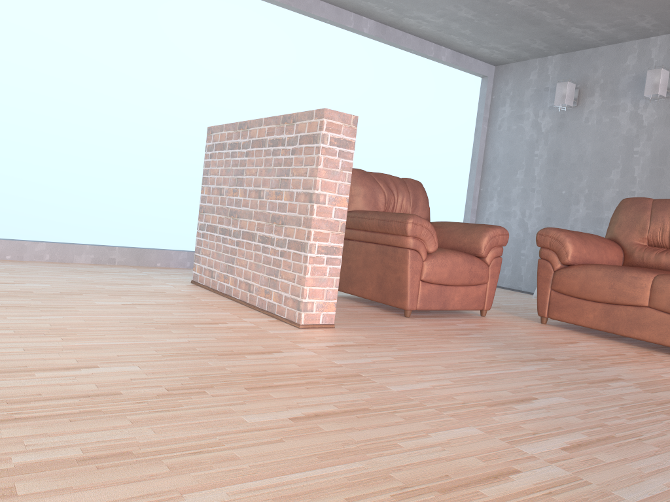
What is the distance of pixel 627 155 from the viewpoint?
527 cm

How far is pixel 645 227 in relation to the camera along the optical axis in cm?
406

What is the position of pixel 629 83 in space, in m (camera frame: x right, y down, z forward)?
(2.69, -1.53, 5.30)

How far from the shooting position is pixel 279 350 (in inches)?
91.0

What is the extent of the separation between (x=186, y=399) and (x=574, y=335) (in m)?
2.72

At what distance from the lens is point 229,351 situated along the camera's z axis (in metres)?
2.19

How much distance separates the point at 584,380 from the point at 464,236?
1.68m

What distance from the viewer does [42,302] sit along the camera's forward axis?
8.88 ft

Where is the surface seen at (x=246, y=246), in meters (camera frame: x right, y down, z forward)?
(-0.50, -0.03, 3.30)

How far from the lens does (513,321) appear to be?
3890 millimetres

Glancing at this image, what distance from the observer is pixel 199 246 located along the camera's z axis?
12.7 ft

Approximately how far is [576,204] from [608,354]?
2934 mm

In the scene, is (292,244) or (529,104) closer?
(292,244)

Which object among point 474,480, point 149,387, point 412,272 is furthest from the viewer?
point 412,272

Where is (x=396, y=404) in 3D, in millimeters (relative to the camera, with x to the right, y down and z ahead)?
(188, 471, 1782)

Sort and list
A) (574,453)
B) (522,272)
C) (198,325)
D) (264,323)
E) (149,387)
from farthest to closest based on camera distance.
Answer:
(522,272), (264,323), (198,325), (149,387), (574,453)

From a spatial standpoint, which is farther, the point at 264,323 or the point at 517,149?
the point at 517,149

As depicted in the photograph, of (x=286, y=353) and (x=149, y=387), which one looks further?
(x=286, y=353)

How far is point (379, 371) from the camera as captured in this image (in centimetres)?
215

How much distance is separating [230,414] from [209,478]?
1.21 feet

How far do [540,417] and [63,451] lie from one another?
1.36 m

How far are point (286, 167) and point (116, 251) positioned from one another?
6.78 feet

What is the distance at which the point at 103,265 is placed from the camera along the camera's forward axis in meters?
4.35
